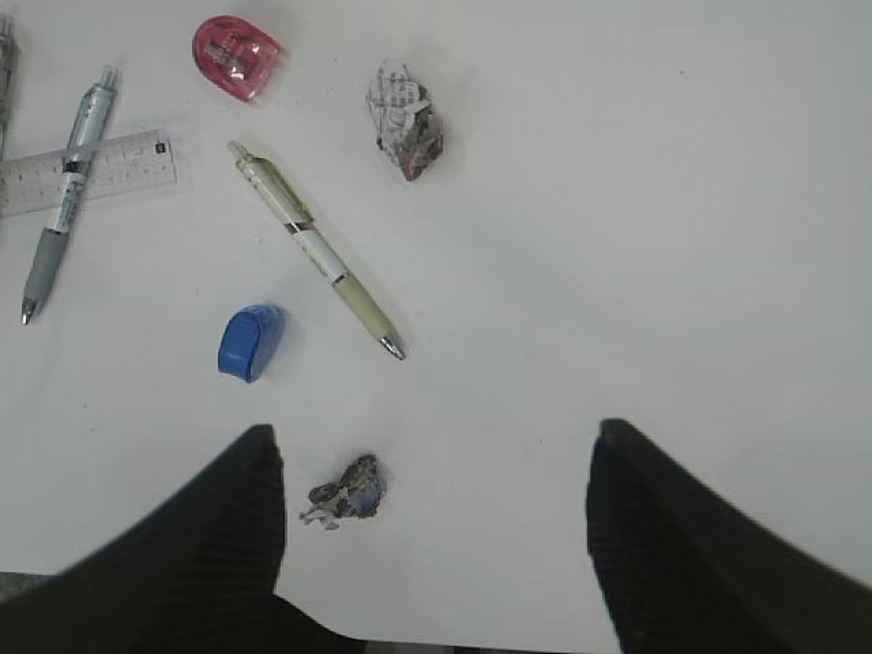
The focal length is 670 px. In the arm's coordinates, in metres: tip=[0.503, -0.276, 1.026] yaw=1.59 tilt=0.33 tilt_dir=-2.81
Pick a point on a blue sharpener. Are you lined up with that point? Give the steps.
Blue sharpener: at (252, 333)
Going straight down, the gripper lands at: (470, 300)
Offset right in the image ≈ -0.107 m
Offset up in the image ≈ -0.014 m
Image right, in the arm's axes = (cos(yaw), sin(yaw)) = (cos(1.59), sin(1.59)) = (-0.019, 1.000)
Image up, in the arm's axes = (-sin(yaw), cos(yaw)) = (-1.000, -0.019)
Move = offset right * image right + offset up * image up = -0.107 * (-0.019, 1.000) + (-0.014) * (-1.000, -0.019) = (0.016, -0.107) m
Target = tip + move = (0.503, -0.276) + (0.016, -0.107) = (0.519, -0.383) m
Length of the move = sqrt(0.016^2 + (-0.107)^2) = 0.108 m
Lined up (within 0.02 m)? 0.108 >= 0.02, so no
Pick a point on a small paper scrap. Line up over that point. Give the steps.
Small paper scrap: at (410, 136)
Going straight down, the gripper lands at: (470, 300)
Offset right in the image ≈ -0.029 m
Offset up in the image ≈ 0.084 m
Image right, in the arm's axes = (cos(yaw), sin(yaw)) = (cos(1.59), sin(1.59)) = (-0.019, 1.000)
Image up, in the arm's axes = (-sin(yaw), cos(yaw)) = (-1.000, -0.019)
Move = offset right * image right + offset up * image up = -0.029 * (-0.019, 1.000) + 0.084 * (-1.000, -0.019) = (-0.083, -0.031) m
Target = tip + move = (0.503, -0.276) + (-0.083, -0.031) = (0.420, -0.307) m
Length of the move = sqrt((-0.083)^2 + (-0.031)^2) = 0.089 m
Already lined up (within 0.02 m)? 0.089 >= 0.02, so no
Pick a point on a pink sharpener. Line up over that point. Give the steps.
Pink sharpener: at (235, 53)
Going straight down, the gripper lands at: (470, 300)
Offset right in the image ≈ -0.124 m
Offset up in the image ≈ 0.128 m
Image right, in the arm's axes = (cos(yaw), sin(yaw)) = (cos(1.59), sin(1.59)) = (-0.019, 1.000)
Image up, in the arm's axes = (-sin(yaw), cos(yaw)) = (-1.000, -0.019)
Move = offset right * image right + offset up * image up = -0.124 * (-0.019, 1.000) + 0.128 * (-1.000, -0.019) = (-0.126, -0.126) m
Target = tip + move = (0.503, -0.276) + (-0.126, -0.126) = (0.377, -0.402) m
Length of the move = sqrt((-0.126)^2 + (-0.126)^2) = 0.178 m
Already lined up (within 0.02 m)? 0.178 >= 0.02, so no
